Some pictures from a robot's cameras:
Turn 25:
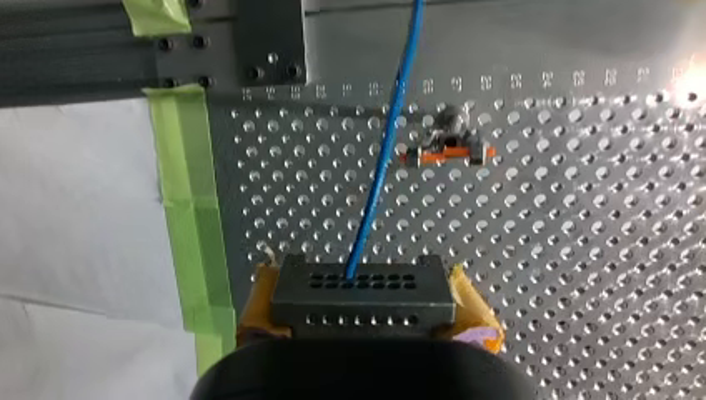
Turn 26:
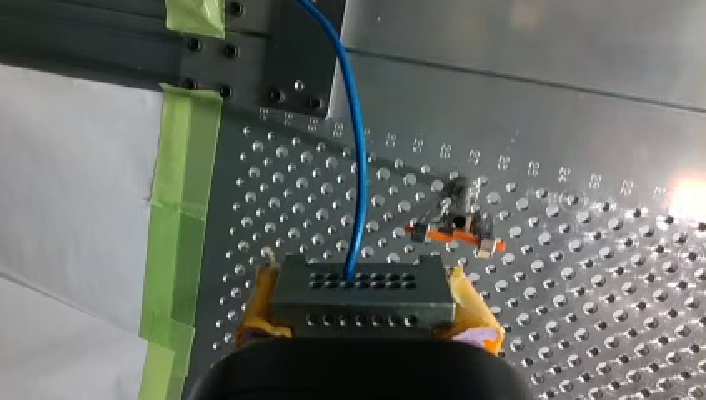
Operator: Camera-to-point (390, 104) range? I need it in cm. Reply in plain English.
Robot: The photo places point (390, 104) at a depth of 35.7 cm.
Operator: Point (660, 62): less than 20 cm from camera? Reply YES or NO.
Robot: NO.
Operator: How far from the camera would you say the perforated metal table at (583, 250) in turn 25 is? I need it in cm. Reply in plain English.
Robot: The distance between the lens and the perforated metal table at (583, 250) in turn 25 is 36.8 cm.
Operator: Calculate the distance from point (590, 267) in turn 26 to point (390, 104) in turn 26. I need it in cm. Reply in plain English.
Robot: A straight line from point (590, 267) in turn 26 to point (390, 104) in turn 26 would be 17.8 cm long.
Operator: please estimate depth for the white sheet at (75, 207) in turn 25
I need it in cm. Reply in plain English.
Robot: In camera coordinates, the white sheet at (75, 207) in turn 25 has a depth of 45.4 cm.
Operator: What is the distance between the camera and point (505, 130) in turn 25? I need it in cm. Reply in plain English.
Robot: Looking through the camera, point (505, 130) in turn 25 is about 35.7 cm away.
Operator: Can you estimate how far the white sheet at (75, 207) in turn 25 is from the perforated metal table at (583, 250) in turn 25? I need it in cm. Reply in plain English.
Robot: The estimated distance from the white sheet at (75, 207) in turn 25 to the perforated metal table at (583, 250) in turn 25 is 42.9 cm.
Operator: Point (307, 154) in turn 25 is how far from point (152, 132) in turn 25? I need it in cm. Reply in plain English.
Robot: The estimated distance from point (307, 154) in turn 25 to point (152, 132) in turn 25 is 13.4 cm.
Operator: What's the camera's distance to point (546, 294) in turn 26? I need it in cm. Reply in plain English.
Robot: The z-distance from the camera to point (546, 294) in turn 26 is 35.4 cm.
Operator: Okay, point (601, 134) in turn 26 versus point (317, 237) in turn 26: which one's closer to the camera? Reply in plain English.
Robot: Looking at point (601, 134) in turn 26 and point (317, 237) in turn 26, the camera sits closer to point (601, 134) in turn 26.
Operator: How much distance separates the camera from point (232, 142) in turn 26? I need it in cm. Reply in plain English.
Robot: The camera is separated from point (232, 142) in turn 26 by 39.0 cm.
